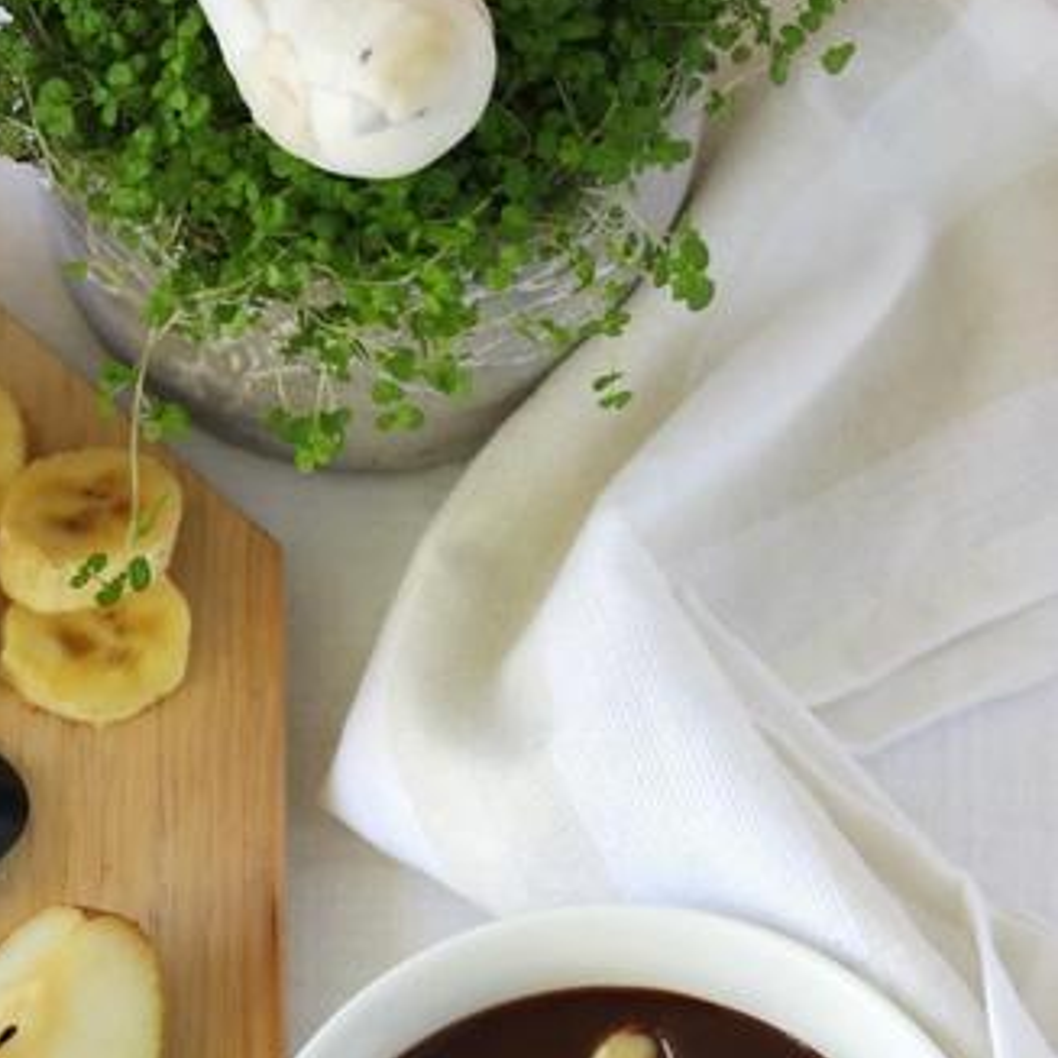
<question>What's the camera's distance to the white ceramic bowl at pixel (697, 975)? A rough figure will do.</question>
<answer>About 80 cm from the camera.</answer>
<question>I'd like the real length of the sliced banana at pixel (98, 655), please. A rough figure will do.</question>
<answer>It comes to about 3 cm.</answer>
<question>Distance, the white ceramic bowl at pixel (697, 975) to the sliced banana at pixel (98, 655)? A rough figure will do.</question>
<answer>It comes to 13 cm.</answer>
